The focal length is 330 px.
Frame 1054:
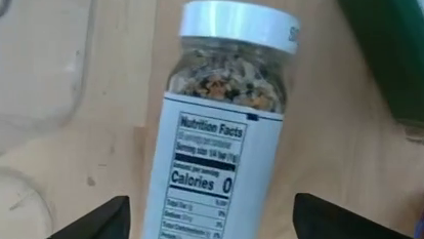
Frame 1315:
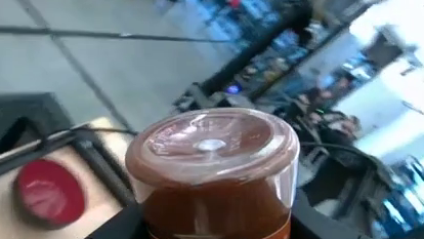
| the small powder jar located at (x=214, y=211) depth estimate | 72 millimetres |
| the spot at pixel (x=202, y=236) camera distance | 74 millimetres |
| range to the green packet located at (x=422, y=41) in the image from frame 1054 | 110 millimetres |
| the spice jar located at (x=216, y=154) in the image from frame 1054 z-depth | 110 millimetres |
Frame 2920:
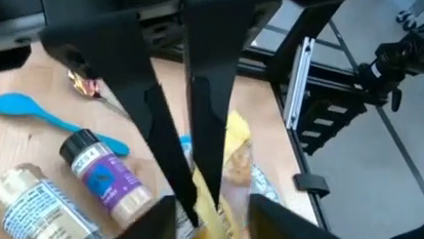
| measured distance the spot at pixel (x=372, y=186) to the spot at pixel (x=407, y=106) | 1083 millimetres |
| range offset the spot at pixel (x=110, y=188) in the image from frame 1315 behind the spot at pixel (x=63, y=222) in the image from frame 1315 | 206 millimetres |
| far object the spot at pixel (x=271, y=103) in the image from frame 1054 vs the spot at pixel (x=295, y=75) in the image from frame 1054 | the spot at pixel (x=295, y=75) in the image from frame 1054 |
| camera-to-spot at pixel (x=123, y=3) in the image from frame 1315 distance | 4276 millimetres |
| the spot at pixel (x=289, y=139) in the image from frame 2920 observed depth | 557 millimetres |
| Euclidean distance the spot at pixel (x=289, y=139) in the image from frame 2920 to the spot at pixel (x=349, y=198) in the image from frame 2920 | 1439 millimetres |
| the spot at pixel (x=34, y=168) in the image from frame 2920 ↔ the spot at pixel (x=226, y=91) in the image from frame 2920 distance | 258 millimetres |
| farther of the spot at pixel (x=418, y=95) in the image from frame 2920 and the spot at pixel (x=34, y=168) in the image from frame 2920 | the spot at pixel (x=418, y=95) in the image from frame 2920 |
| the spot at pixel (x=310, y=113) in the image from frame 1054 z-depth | 153 millimetres |
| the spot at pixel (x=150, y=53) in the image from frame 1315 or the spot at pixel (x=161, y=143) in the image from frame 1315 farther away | the spot at pixel (x=150, y=53) in the image from frame 1315 |
